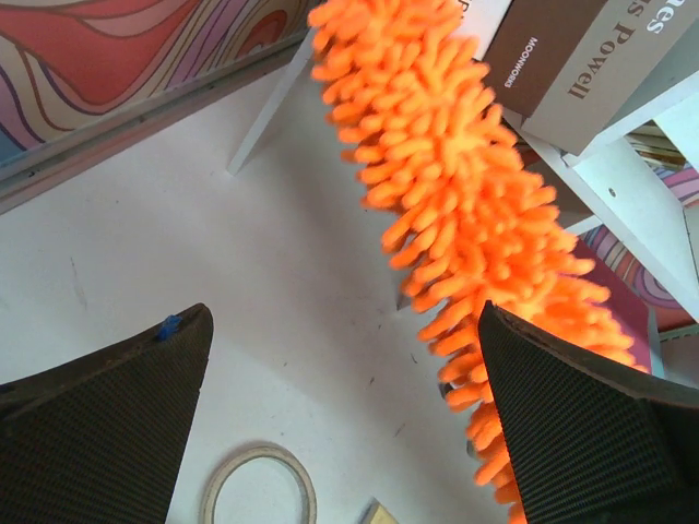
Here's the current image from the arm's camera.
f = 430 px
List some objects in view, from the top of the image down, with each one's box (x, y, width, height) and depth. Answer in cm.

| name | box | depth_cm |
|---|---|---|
| brown book | [484, 0, 124, 117] | 22.8 |
| brown book | [522, 0, 177, 155] | 22.2 |
| white shelf | [506, 111, 193, 208] | 34.3 |
| beige ring | [200, 444, 117, 80] | 31.2 |

